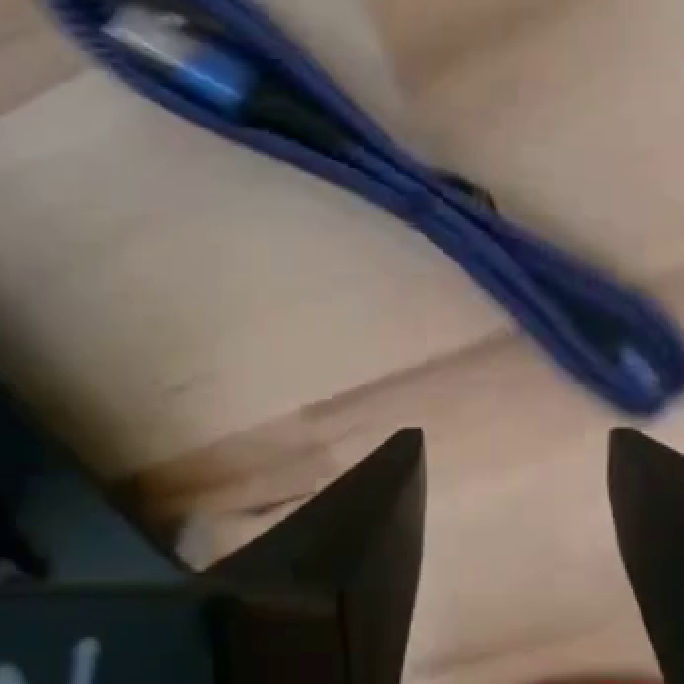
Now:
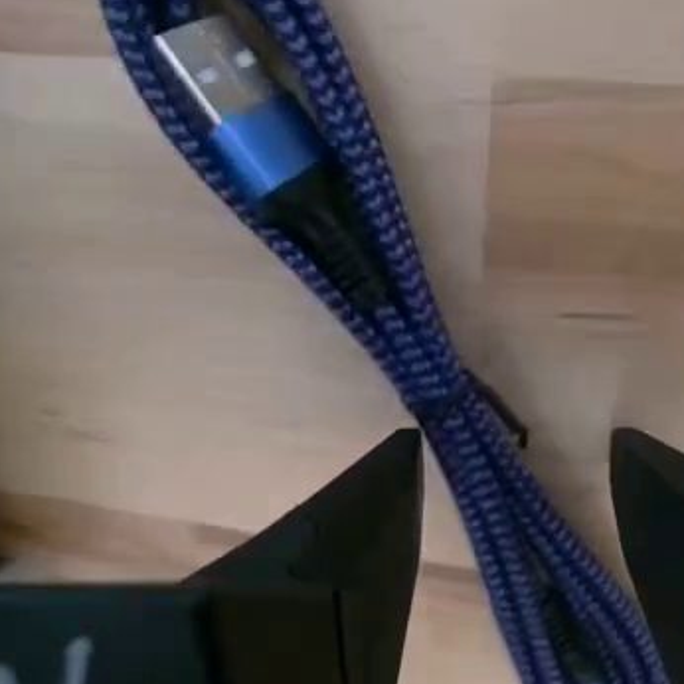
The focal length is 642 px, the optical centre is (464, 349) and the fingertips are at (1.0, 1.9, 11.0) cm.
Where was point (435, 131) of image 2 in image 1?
[320, 7]
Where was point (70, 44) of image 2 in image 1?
[42, 82]
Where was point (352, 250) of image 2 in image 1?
[313, 115]
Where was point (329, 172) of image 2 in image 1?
[272, 76]
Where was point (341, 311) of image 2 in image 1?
[327, 164]
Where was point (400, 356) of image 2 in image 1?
[381, 179]
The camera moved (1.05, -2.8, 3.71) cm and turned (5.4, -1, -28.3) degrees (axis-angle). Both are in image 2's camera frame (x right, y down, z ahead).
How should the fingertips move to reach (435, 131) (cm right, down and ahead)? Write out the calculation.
Match in image 1: (320, 7)
Lens distortion: small
Without the rotation = (320, 7) rotated by (-5.4, 1, 28.3) degrees = (494, 57)
Parallax in y = 57 - 131 = -74 px
Pixels from centre = 57 - 349 = -292 px
Depth = (focal length * move down - pixels from centre * move ahead) / parallax = (642 * (-2.8) - (-292) * 3.71) / (-74) = (-1797.6 - (-1083.32)) / (-74) = -714.28 / (-74) = 9.7 cm
Right of the camera = (x - centre x) * depth / focal length = (435 - 464) * 9.7 / 642 = -0.4 cm
Down from the camera = (y - centre y) * depth / focal length = (131 - 349) * 9.7 / 642 = -3.3 cm
Offset = (right, down, depth) - fingertips = (-0.4, -3.3, 9.7) - (1.0, 1.9, 11.0) = (-1.4, -5.2, -1.3) cm
If I closed now, would that point be between the fingertips? no
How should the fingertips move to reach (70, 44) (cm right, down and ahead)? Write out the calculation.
Match in image 1: (42, 82)
Lens distortion: small
Without the rotation = (42, 82) rotated by (-5.4, 1, 28.3) degrees = (229, -3)
Parallax in x = 229 - 70 = 159 px
Pixels from centre = 229 - 464 = -235 px
Depth = (focal length * move right - pixels from centre * move ahead) / parallax = (642 * 1.05 - (-235) * 3.71) / 159 = (674.1 - (-871.85)) / 159 = 1545.95 / 159 = 9.7 cm
Right of the camera = (x - centre x) * depth / focal length = (70 - 464) * 9.7 / 642 = -6.0 cm
Down from the camera = (y - centre y) * depth / focal length = (44 - 349) * 9.7 / 642 = -4.6 cm
Offset = (right, down, depth) - fingertips = (-6.0, -4.6, 9.7) - (1.0, 1.9, 11.0) = (-7.0, -6.5, -1.3) cm
If I closed now, would that point be between the fingertips? no
